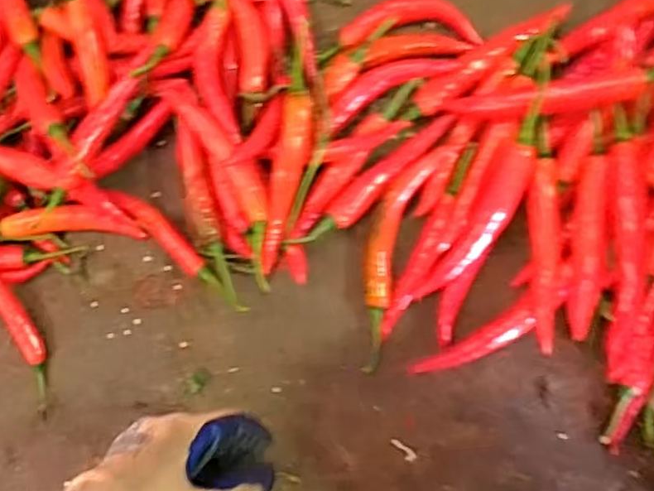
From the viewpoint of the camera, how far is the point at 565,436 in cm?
47.9

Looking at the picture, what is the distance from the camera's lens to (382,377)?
0.488 metres

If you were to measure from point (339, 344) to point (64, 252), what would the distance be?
0.799ft

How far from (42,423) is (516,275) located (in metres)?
0.402

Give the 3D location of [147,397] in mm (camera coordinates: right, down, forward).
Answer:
(-148, 124, 501)

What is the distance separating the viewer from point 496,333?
18.63 inches

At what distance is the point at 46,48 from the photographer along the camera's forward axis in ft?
1.570

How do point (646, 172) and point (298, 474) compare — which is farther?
point (298, 474)

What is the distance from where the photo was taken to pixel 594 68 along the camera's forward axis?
47.1 centimetres

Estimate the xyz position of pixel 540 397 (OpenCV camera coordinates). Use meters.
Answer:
(0.158, 0.113, 0.481)

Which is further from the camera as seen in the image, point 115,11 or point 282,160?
point 115,11

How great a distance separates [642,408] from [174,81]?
425mm

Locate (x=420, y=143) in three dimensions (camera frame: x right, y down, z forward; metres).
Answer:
(0.071, -0.079, 0.483)

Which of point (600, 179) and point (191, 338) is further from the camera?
point (191, 338)

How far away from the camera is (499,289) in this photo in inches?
19.08

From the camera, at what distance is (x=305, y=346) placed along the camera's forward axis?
496 mm

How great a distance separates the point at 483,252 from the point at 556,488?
0.185 m

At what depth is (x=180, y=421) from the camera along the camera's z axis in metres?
0.356

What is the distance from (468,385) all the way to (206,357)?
0.677 feet

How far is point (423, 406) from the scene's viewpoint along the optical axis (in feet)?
1.595

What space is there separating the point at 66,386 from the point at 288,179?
0.845ft
